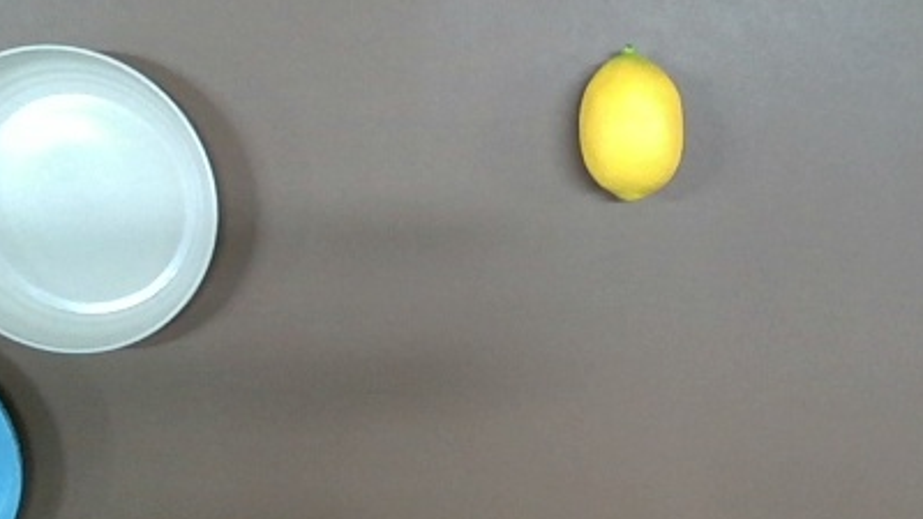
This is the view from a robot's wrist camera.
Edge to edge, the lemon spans 6 cm.
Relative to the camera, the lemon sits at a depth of 53 cm.
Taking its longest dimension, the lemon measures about 9 cm.
